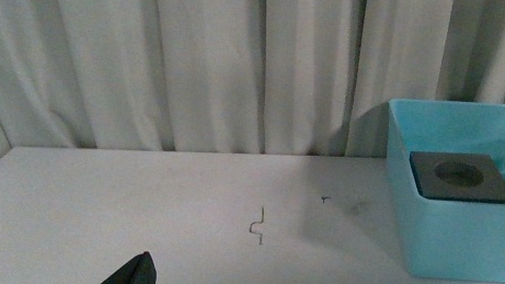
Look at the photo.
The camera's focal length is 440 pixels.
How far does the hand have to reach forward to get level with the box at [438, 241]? ~24.7 cm
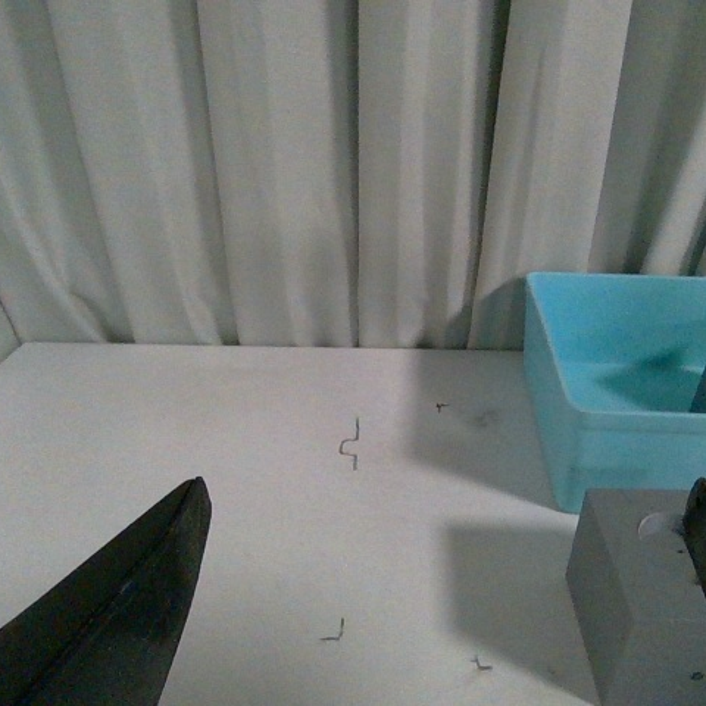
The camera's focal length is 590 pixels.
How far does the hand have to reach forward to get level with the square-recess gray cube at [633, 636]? ~10.3 cm
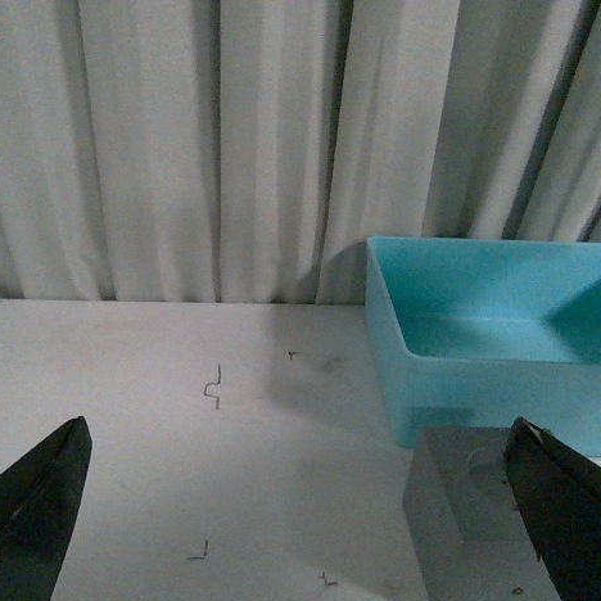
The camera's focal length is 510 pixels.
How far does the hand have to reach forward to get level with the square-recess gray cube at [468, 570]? ~10.1 cm
